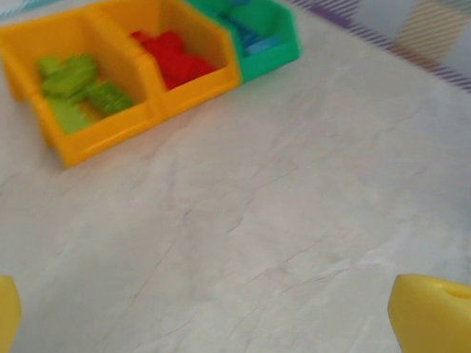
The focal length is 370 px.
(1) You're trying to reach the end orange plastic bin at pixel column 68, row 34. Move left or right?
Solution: left
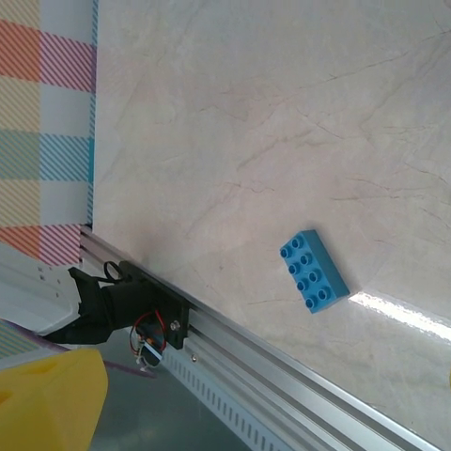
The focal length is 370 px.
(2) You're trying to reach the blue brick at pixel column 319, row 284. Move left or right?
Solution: right
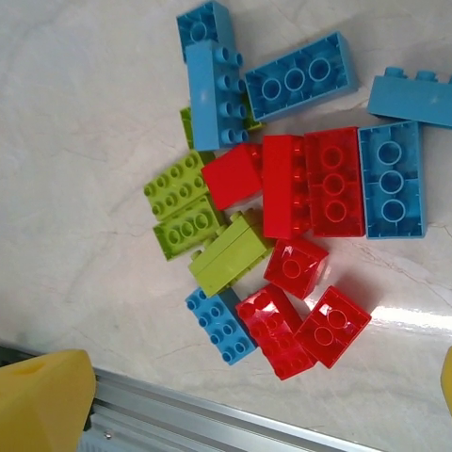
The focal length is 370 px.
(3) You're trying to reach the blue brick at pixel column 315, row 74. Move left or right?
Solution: right
